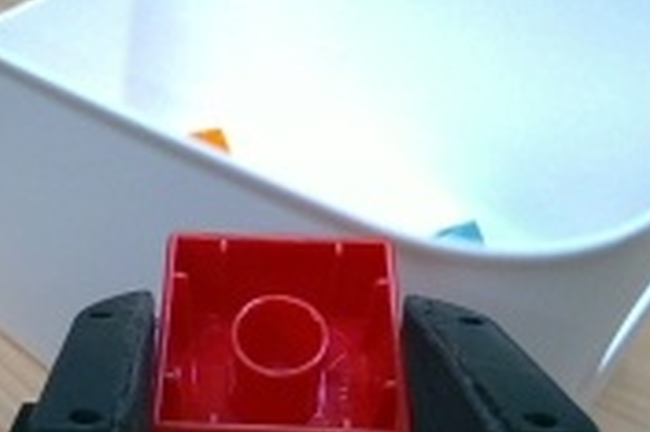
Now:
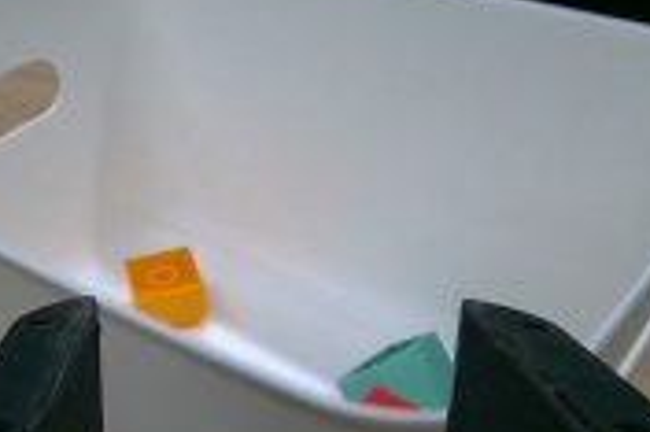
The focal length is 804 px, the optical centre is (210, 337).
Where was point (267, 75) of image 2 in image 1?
out of view
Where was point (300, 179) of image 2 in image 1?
[342, 58]
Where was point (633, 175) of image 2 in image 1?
out of view
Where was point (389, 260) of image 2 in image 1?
[429, 148]
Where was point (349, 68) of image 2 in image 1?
out of view
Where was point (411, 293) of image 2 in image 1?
[449, 183]
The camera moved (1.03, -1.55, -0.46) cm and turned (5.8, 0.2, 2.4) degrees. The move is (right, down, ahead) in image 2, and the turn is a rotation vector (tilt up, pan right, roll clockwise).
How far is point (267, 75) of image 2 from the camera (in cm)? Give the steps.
Same point in image 1: out of view, so can't triangulate
Depth by eye ≈ 33.1 cm
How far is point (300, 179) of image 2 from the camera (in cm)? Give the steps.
Same point in image 1: (342, 58)
Lens distortion: small
Without the rotation = (342, 58) rotated by (-5.8, -0.2, -2.4) degrees = (326, 141)
Disparity in y = 141 − 179 = -38 px
Pixels from centre = 141 − 337 = -196 px
Depth = (focal length × move down − pixels from centre × move ahead) ÷ disparity = (804 × (-1.55) − (-196) × (-0.46)) ÷ (-38) = (-1246.2 − 90.16) ÷ (-38) = -1336.36 ÷ (-38) = 35.2 cm
